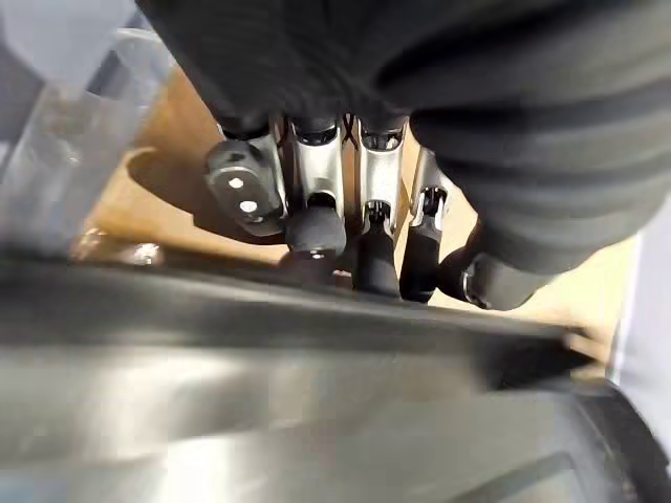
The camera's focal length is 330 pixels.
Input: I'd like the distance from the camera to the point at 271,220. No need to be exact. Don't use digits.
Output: Eleven centimetres
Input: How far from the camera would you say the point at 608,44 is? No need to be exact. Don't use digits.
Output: Four centimetres
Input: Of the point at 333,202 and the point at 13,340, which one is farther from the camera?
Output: The point at 333,202
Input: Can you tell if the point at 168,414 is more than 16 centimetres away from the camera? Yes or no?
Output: No
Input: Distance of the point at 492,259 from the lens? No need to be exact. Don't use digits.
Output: Eight centimetres
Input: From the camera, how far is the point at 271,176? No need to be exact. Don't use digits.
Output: Ten centimetres
